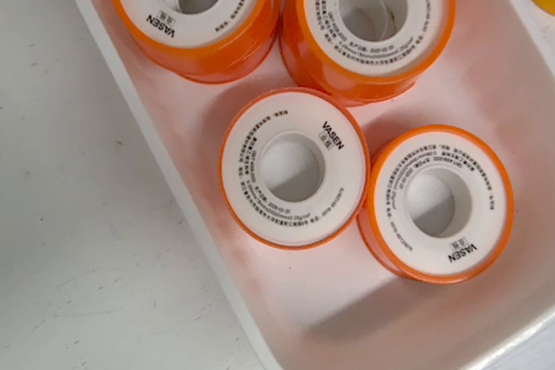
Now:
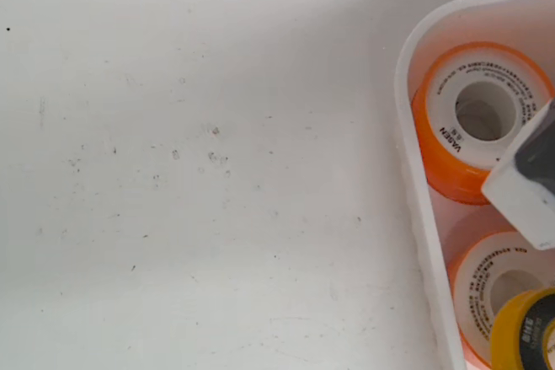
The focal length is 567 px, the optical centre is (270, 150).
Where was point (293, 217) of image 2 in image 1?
[47, 169]
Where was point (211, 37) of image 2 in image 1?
out of view
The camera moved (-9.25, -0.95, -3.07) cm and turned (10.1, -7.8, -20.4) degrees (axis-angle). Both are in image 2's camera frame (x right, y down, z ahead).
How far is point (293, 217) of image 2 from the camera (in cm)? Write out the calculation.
Same point in image 1: (47, 169)
Lens distortion: small
Without the rotation = (47, 169) rotated by (-10.1, 7.8, 20.4) degrees = (119, 202)
Disparity in x = 119 - 293 = -174 px
Pixels from centre = 119 - 270 = -151 px
Depth = (focal length * move right - pixels from centre * move ahead) / disparity = (567 * (-9.25) - (-151) * (-3.07)) / (-174) = (-5244.75 - 463.57) / (-174) = -5708.32 / (-174) = 32.8 cm
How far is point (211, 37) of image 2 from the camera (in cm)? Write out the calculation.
Same point in image 1: out of view, so can't triangulate
Estimated depth: about 36.2 cm
